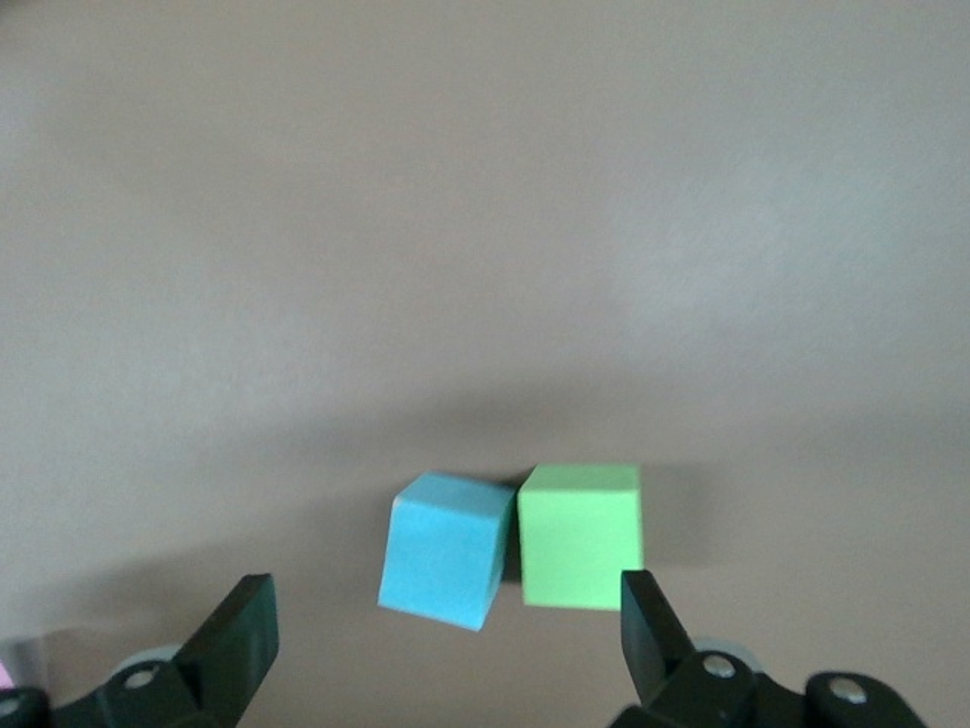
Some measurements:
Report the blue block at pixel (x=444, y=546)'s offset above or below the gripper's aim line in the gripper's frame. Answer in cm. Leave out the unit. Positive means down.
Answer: 5.3
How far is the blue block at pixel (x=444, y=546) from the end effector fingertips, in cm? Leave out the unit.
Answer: 15.3
